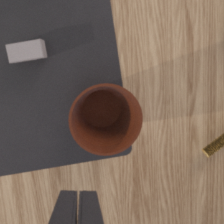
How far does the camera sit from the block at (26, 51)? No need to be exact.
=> The block at (26, 51) sits about 31 cm away.
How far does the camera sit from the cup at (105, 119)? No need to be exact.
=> The cup at (105, 119) sits about 37 cm away.
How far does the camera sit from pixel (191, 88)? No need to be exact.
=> Pixel (191, 88) sits about 38 cm away.
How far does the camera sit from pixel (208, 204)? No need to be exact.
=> Pixel (208, 204) sits about 42 cm away.
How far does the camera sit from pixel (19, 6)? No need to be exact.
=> Pixel (19, 6) sits about 33 cm away.
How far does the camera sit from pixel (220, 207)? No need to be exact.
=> Pixel (220, 207) sits about 43 cm away.
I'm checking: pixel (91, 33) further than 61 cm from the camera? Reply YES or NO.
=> NO
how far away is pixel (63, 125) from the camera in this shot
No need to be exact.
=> Depth: 37 cm.
